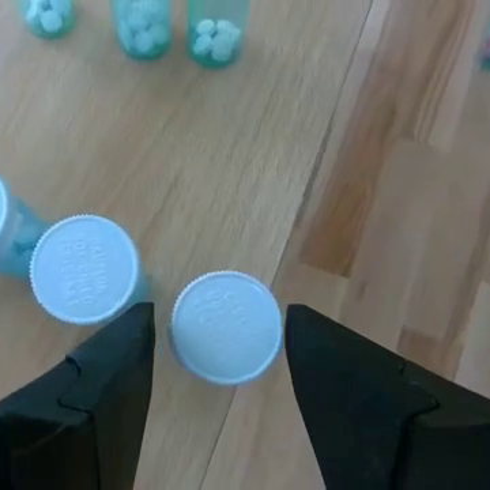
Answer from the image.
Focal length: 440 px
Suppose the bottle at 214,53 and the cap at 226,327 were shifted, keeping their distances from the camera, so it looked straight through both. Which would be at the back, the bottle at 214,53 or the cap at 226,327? the bottle
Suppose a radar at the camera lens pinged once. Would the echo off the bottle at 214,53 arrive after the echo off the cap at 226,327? yes
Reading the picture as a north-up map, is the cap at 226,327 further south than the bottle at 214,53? yes
